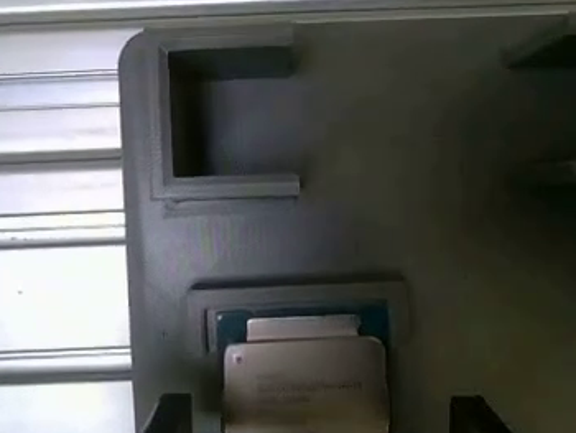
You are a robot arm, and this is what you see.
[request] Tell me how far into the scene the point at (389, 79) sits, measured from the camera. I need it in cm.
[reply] It's roughly 17.8 cm from the lens.
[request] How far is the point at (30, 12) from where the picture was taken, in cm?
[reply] I'd say 18.0 cm.
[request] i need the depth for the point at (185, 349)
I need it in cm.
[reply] Its depth is about 17.6 cm.
